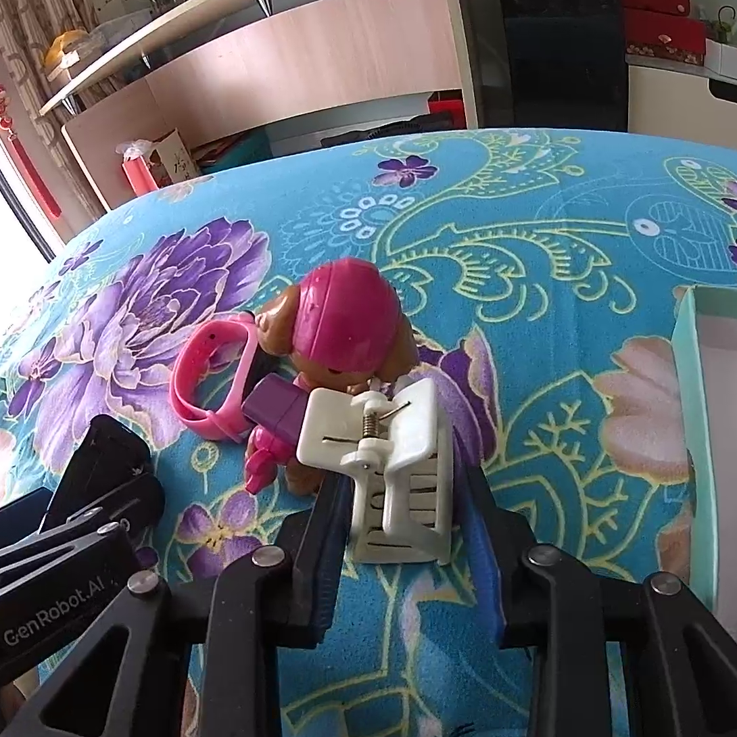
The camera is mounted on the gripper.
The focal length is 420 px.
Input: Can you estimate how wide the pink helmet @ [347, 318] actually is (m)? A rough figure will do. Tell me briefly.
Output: Just about 0.03 meters.
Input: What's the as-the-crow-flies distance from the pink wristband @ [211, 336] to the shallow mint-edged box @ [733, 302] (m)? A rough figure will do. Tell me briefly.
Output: 0.23 meters
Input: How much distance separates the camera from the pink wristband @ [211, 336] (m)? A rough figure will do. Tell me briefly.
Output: Approximately 0.18 meters.
